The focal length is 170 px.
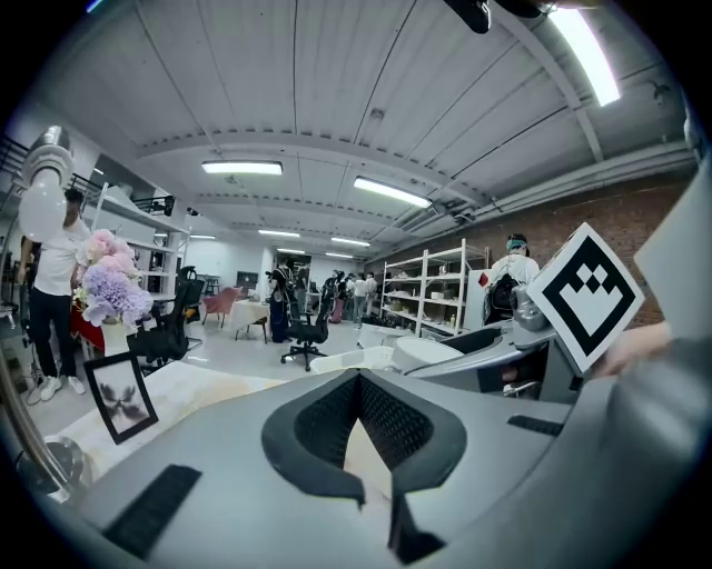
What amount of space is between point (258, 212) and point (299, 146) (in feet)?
9.47

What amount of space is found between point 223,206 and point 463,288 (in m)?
5.36

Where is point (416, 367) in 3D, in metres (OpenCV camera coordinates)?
(0.053, 0.069, 0.134)

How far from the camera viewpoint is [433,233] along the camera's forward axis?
3749mm

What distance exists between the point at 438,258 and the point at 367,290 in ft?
6.92

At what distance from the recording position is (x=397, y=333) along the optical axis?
3041mm

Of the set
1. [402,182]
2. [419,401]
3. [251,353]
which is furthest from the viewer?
[402,182]

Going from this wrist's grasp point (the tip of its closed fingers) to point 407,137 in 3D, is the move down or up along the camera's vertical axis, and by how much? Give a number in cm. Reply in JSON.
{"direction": "up", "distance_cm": 182.8}

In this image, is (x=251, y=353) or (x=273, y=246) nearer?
(x=251, y=353)

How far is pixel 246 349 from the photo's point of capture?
223.1 cm

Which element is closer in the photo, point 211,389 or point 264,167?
point 211,389

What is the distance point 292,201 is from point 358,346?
340.0cm

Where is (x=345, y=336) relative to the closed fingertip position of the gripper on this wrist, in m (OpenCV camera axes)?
(-0.227, 1.015, 3.513)

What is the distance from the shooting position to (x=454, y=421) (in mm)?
48

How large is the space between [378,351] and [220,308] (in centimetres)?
359.8

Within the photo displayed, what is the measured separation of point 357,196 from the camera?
304.1 centimetres

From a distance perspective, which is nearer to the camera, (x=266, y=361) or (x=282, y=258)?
(x=266, y=361)

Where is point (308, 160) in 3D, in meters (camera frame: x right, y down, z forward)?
(-0.684, -1.877, 2.075)

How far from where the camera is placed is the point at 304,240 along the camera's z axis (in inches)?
187.54

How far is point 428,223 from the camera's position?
3.28 metres

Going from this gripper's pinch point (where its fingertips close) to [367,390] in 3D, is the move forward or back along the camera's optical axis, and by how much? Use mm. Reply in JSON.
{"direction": "back", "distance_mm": 19}

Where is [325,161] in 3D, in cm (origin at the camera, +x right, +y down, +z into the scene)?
(-43.3, -183.6, 208.1)

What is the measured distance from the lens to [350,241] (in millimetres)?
4801

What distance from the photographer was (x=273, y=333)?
2.60 meters

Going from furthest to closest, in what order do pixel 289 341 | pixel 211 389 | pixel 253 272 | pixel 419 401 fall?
pixel 253 272, pixel 289 341, pixel 211 389, pixel 419 401

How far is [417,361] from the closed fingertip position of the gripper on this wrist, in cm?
5.4

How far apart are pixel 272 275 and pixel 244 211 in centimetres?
270.2
